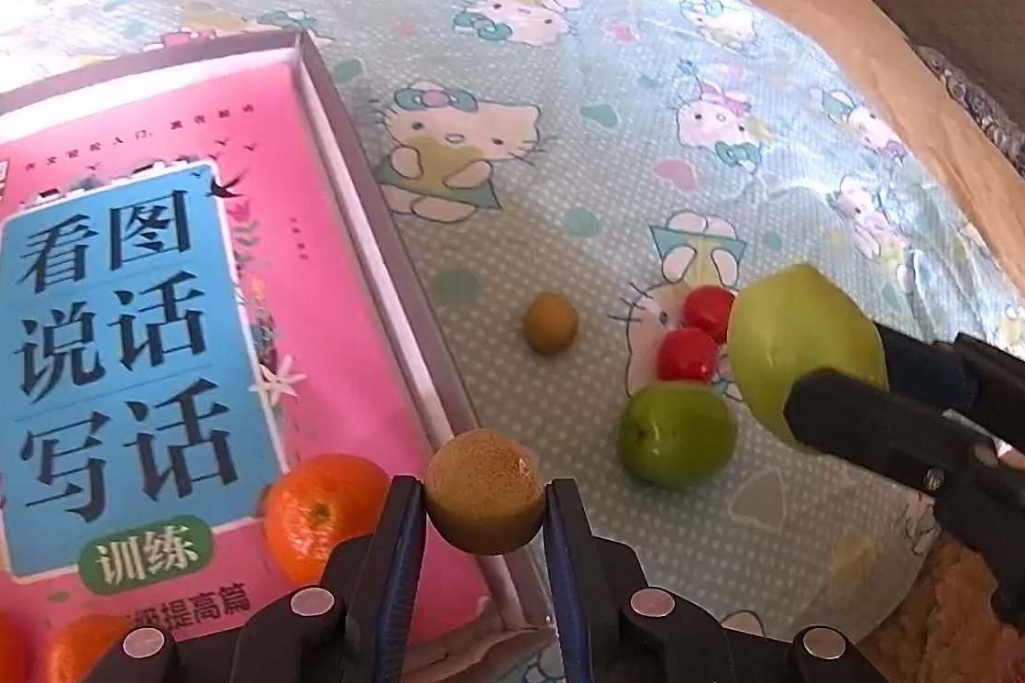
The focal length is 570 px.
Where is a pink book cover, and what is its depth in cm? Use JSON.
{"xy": [133, 318], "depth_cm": 18.7}
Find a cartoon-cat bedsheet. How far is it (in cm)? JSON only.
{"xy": [592, 134], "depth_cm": 32.3}
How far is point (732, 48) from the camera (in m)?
0.469
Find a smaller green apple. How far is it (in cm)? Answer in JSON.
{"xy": [674, 435], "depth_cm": 20.3}
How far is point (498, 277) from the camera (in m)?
0.248
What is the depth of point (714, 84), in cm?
40.1
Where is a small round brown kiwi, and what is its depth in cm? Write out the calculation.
Position in the image: (485, 490)
Endpoints: (485, 429), (485, 556)
Size in the image = 556 - 429 = 127 px
Real size: about 2.7 cm
Depth = focal length * real size / size in the image = 570 * 2.7 / 127 = 12.1 cm
